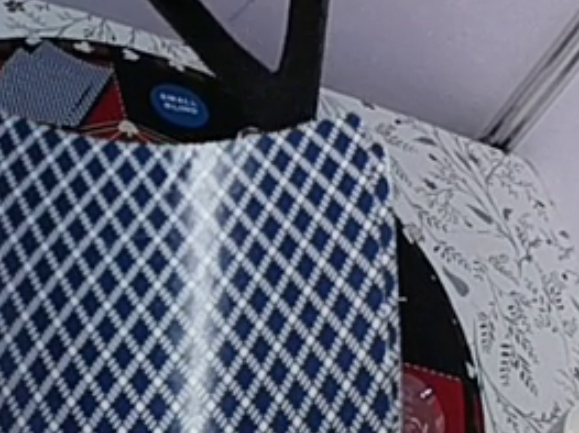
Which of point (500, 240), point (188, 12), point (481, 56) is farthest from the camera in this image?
point (481, 56)

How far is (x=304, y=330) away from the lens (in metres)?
0.079

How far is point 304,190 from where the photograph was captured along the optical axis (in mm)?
87

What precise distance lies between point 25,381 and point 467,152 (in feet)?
2.451

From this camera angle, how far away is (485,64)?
81.5cm

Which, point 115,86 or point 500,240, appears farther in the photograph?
point 500,240

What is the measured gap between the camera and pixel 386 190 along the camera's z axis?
0.295 ft

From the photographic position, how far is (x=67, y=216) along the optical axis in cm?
7.7

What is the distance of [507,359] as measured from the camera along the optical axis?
579mm

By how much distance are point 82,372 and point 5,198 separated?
0.82 inches

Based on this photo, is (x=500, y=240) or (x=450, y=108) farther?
(x=450, y=108)

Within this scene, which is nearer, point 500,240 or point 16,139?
point 16,139

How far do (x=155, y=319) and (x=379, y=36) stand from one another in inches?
28.54

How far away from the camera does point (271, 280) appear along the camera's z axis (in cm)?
8.1

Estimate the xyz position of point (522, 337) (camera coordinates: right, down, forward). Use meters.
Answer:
(0.198, 0.101, 0.610)

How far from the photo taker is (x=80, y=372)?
0.071m

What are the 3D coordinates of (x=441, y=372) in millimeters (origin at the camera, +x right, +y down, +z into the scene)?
(110, 111, 525)

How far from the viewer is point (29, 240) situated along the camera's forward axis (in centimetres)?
7.5

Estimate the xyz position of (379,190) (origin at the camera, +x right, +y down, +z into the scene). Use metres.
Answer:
(0.011, -0.003, 0.089)

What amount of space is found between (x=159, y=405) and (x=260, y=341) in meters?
0.013

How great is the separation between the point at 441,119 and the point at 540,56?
0.456ft

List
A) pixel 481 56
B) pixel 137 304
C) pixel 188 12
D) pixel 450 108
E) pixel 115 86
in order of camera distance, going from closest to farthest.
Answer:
pixel 137 304 < pixel 188 12 < pixel 115 86 < pixel 481 56 < pixel 450 108
